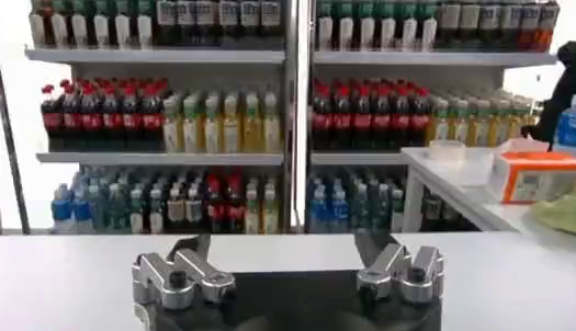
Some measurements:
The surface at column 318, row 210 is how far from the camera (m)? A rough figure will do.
It's about 1.36 metres away.

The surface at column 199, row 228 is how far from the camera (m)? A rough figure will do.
It's about 1.38 metres away.

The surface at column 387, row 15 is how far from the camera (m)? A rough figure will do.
It's about 1.26 metres away.

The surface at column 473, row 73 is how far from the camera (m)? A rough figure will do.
It's about 1.64 metres away.

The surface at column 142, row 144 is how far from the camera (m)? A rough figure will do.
It's about 1.31 metres away.

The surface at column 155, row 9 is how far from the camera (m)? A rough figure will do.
It's about 1.23 metres away.

